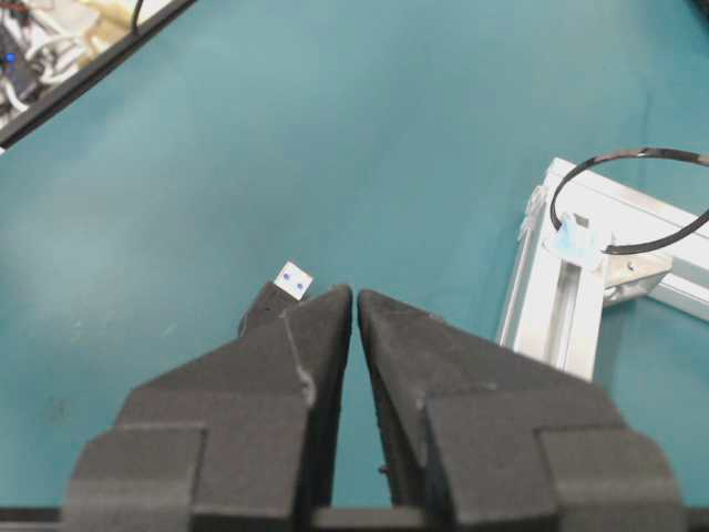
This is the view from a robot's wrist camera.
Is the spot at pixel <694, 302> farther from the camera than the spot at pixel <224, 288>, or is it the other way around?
the spot at pixel <694, 302>

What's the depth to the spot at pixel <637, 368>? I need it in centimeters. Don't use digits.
twenty-nine centimetres

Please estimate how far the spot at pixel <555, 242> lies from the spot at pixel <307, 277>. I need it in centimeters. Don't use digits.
ten centimetres

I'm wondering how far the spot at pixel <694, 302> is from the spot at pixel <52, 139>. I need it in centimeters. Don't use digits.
twenty-seven centimetres

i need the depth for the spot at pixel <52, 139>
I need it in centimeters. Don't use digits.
twenty-eight centimetres

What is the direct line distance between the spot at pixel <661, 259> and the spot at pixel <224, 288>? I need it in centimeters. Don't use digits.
eighteen centimetres

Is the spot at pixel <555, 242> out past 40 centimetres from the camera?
nope

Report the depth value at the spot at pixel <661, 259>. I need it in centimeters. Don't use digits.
twenty-nine centimetres

